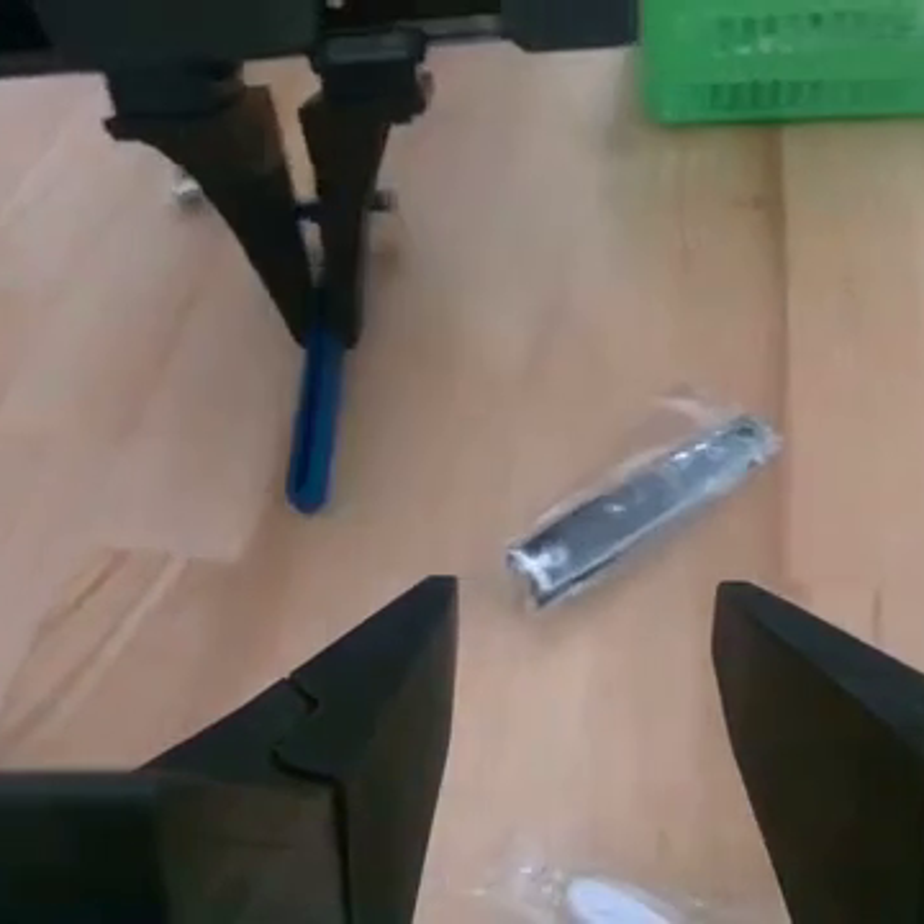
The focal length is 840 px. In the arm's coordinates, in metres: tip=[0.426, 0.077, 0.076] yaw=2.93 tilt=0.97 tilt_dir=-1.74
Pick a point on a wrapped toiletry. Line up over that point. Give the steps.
Wrapped toiletry: at (642, 506)
Going straight down, the gripper lands at: (600, 781)
Error right in the image ~ 0.013 m
Error up in the image ~ 0.064 m
Image right, in the arm's axes = (cos(yaw), sin(yaw)) = (cos(2.93), sin(2.93)) = (-0.978, 0.210)
Image up, in the arm's axes = (-sin(yaw), cos(yaw)) = (-0.210, -0.978)
Move = error right * image right + error up * image up = 0.013 * (-0.978, 0.210) + 0.064 * (-0.210, -0.978) = (-0.026, -0.060) m
Target = tip + move = (0.426, 0.077) + (-0.026, -0.060) = (0.400, 0.017) m
Length of the move = sqrt((-0.026)**2 + (-0.060)**2) = 0.065 m
Lined up already (within 0.02 m)? 0.065 >= 0.02, so no
